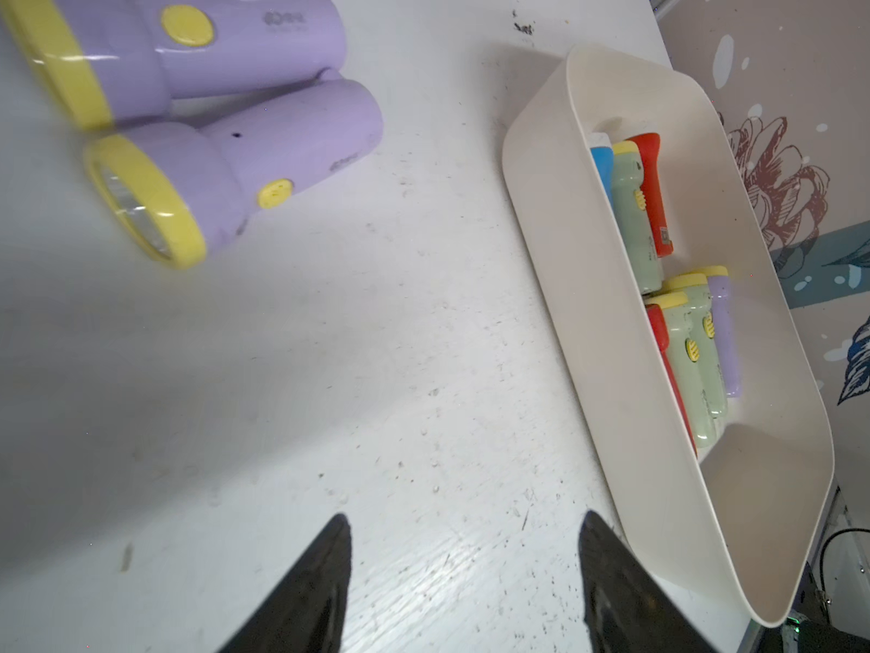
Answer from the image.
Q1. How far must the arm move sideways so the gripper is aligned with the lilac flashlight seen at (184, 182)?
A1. 0.096 metres left

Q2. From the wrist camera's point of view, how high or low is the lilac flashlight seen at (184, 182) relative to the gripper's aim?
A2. 0.070 metres up

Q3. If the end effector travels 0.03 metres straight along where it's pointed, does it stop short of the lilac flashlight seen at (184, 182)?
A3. yes

